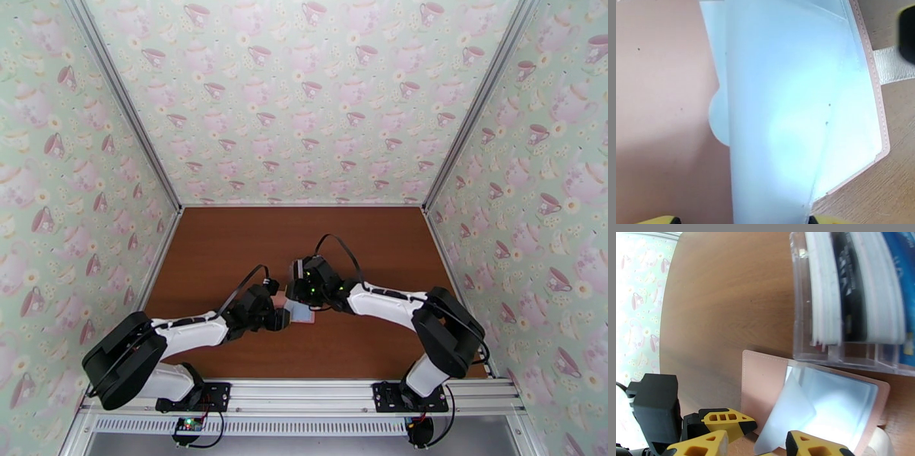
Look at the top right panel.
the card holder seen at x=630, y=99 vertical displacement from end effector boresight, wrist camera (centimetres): up 4.0
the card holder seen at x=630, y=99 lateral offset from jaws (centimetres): left 4.3
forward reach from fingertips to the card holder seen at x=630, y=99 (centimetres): 2.1
